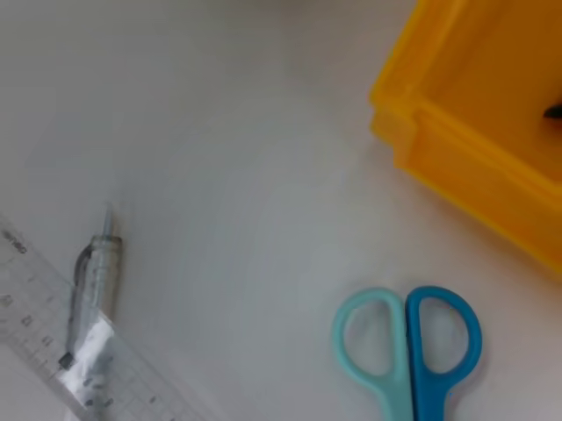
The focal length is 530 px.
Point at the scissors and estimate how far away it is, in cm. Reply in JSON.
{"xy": [405, 401], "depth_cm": 18.8}
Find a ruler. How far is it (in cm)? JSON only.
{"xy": [36, 296], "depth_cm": 20.0}
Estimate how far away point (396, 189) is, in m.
0.212
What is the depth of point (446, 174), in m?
0.172
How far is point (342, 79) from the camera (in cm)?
22.3
